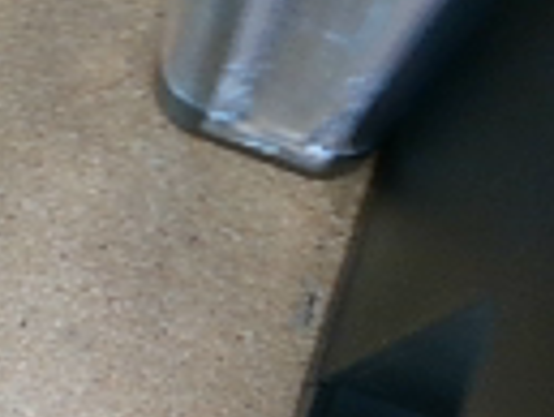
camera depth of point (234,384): 41.6 centimeters
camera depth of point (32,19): 43.2 centimeters
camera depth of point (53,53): 43.1 centimeters
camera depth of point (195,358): 41.6 centimeters
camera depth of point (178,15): 36.9 centimeters
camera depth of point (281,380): 41.9 centimeters
